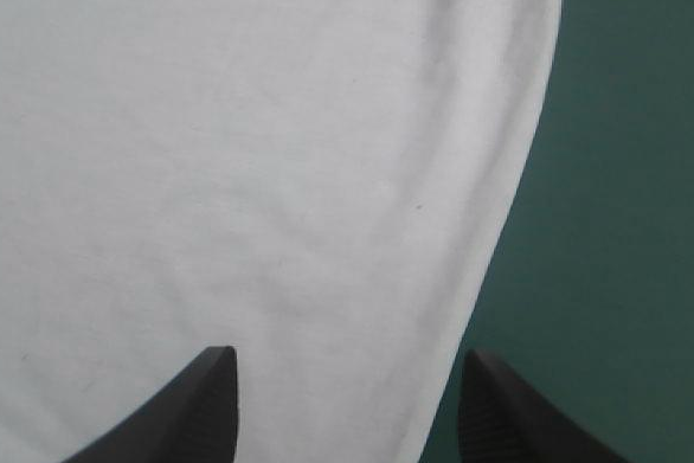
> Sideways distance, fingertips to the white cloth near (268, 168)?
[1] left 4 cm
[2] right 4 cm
1
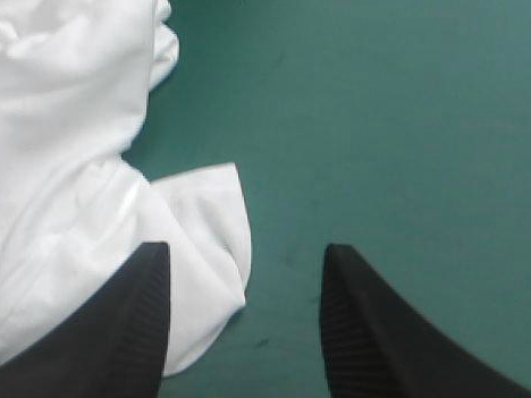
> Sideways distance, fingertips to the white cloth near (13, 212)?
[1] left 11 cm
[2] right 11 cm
1
